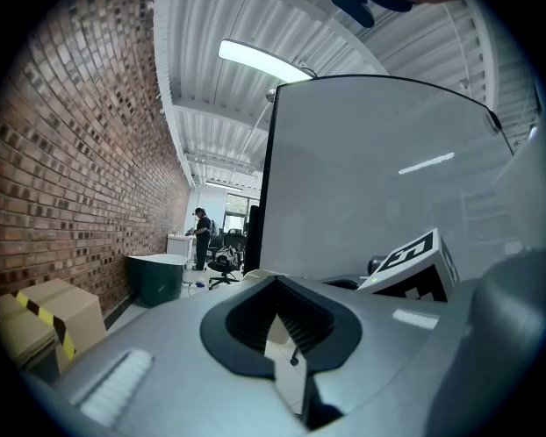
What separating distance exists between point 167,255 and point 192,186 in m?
2.670

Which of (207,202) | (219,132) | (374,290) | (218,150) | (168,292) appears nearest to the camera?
(374,290)

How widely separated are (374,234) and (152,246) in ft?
8.807

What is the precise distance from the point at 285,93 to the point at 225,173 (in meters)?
3.601

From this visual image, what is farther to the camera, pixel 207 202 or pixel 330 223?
pixel 207 202

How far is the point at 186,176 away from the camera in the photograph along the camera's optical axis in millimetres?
3197

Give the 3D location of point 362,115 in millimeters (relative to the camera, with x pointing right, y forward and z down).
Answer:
(274, 292, -312)

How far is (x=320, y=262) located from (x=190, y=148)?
373.4 cm

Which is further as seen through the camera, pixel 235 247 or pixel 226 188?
pixel 226 188

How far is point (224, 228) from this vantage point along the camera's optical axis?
381.2cm

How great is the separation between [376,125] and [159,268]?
190.2 cm

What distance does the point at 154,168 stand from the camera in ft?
4.764

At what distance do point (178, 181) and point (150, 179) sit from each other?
141.3 centimetres

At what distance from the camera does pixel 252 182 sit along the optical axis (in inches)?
152.74

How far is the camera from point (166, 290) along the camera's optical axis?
119.1 centimetres

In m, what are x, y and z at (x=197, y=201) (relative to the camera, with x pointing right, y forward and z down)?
(-2.307, 3.735, -0.519)

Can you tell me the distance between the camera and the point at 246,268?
1.084 ft

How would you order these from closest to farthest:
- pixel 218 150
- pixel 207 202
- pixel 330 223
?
pixel 330 223, pixel 218 150, pixel 207 202

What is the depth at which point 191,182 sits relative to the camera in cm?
349.5

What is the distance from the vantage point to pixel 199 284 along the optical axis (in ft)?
7.037

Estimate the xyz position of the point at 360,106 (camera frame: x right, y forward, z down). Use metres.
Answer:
(0.280, 0.298, -0.356)

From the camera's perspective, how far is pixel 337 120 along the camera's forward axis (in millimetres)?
321

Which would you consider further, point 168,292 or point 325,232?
point 168,292
